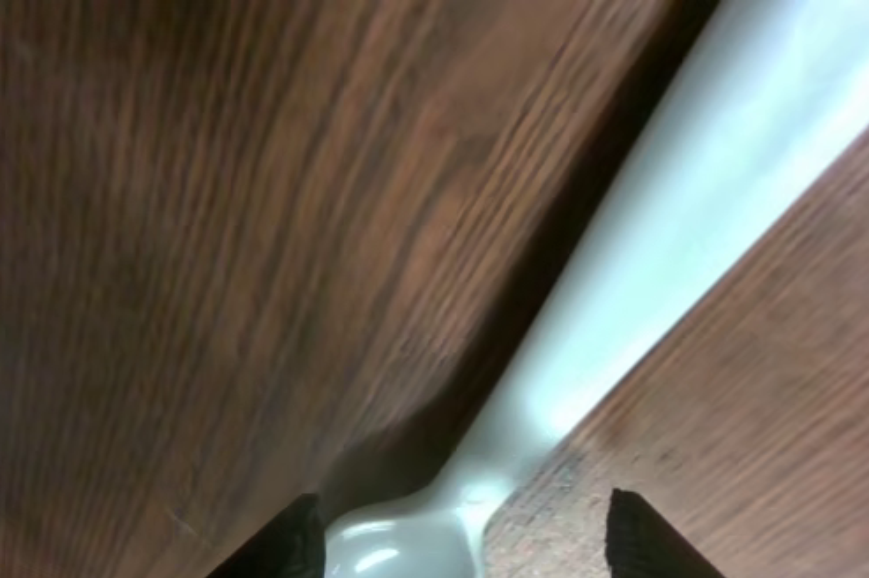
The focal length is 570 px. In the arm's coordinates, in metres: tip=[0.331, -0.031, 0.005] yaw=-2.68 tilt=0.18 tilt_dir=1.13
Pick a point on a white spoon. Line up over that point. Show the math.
White spoon: at (799, 64)
Where the gripper would land: (458, 479)
Offset right in the picture: about 0.037 m
Offset up in the picture: about 0.070 m
Picture right, in the arm's axes = (cos(yaw), sin(yaw)) = (cos(-2.68), sin(-2.68)) = (-0.895, -0.445)
Picture up, in the arm's axes = (-sin(yaw), cos(yaw)) = (0.445, -0.895)
Move = offset right * picture right + offset up * picture up = 0.037 * (-0.895, -0.445) + 0.070 * (0.445, -0.895) = (-0.002, -0.079) m
Target = tip + move = (0.331, -0.031) + (-0.002, -0.079) = (0.329, -0.110) m
Distance to move = sqrt((-0.002)^2 + (-0.079)^2) = 0.079 m
Already lined up (within 0.02 m)? 0.079 >= 0.02, so no
